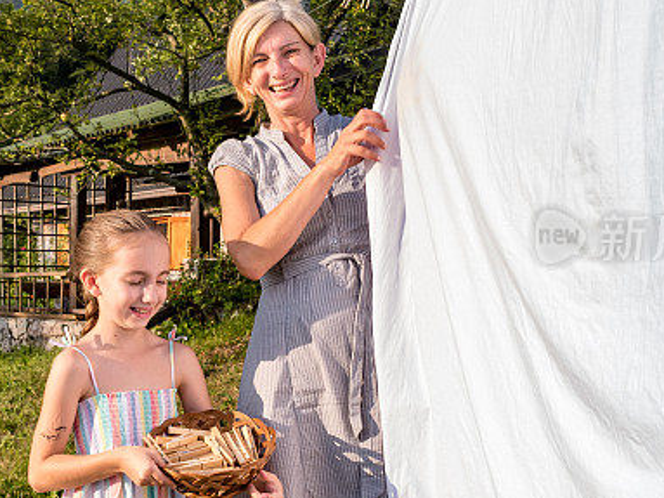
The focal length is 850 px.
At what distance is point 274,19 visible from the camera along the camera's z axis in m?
2.04

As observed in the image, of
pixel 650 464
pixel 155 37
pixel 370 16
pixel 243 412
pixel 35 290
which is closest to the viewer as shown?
pixel 650 464

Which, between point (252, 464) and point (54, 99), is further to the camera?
point (54, 99)

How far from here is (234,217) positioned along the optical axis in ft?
6.69

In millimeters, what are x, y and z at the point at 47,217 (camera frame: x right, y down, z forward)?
(-5707, -625, 16467)

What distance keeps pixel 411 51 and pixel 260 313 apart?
728 millimetres

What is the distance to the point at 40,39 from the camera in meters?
6.66

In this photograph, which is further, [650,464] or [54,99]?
[54,99]

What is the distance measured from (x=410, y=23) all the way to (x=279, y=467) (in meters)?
1.06

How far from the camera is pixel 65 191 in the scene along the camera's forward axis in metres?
15.0

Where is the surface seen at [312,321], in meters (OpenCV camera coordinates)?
(-0.05, 0.17, 2.04)

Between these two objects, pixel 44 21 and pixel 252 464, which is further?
pixel 44 21

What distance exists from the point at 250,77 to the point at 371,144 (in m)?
0.41

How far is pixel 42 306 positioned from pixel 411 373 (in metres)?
13.7

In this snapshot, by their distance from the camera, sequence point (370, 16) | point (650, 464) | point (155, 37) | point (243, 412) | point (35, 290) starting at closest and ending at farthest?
point (650, 464) → point (243, 412) → point (370, 16) → point (155, 37) → point (35, 290)

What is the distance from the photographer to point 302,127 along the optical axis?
7.19 feet

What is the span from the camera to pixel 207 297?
26.2 feet

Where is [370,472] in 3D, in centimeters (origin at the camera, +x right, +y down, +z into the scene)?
(8, 51, 198)

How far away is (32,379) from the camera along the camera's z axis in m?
8.33

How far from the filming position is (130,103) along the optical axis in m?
15.2

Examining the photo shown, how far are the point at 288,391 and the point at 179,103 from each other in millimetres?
5760

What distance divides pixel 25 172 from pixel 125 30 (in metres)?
9.80

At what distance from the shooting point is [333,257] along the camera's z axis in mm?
2072
